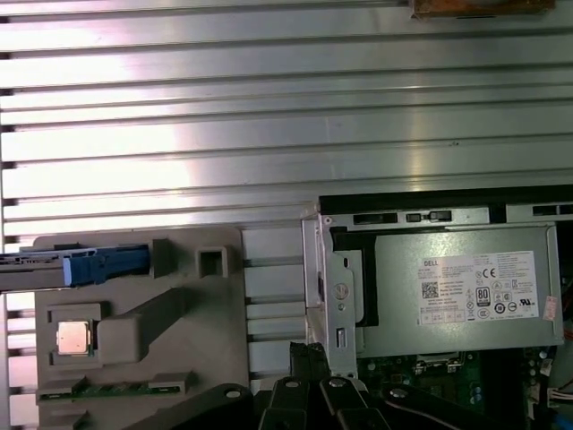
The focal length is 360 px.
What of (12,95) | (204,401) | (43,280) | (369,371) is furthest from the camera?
(12,95)

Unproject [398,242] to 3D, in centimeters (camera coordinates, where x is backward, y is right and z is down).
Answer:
(-22.0, 7.0, 1.5)

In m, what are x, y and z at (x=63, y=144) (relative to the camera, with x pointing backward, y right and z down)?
(-0.377, -0.241, -0.080)

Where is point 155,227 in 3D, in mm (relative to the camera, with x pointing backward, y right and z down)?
(-375, -140, 10)

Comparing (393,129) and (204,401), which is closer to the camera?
(204,401)

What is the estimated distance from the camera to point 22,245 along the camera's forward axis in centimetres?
37.3

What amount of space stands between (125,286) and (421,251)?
29.3 centimetres

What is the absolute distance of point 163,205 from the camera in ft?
1.24

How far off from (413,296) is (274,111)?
0.25 metres

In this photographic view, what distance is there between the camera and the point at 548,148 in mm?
387

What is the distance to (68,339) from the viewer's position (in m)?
0.35

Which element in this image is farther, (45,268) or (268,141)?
(268,141)

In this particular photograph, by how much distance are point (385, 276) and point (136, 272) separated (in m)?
0.22

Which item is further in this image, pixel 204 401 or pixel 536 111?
pixel 536 111

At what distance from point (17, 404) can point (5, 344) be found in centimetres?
6.3

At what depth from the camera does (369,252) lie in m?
0.21

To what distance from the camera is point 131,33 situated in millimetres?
381

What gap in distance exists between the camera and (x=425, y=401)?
10.4 cm

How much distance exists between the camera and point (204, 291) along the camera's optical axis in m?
0.37

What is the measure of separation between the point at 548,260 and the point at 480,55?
270 mm

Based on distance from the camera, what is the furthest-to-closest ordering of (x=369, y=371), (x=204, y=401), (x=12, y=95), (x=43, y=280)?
1. (x=12, y=95)
2. (x=369, y=371)
3. (x=43, y=280)
4. (x=204, y=401)

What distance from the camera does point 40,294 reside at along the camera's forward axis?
36.3 cm

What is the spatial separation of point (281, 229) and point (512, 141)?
0.27 metres
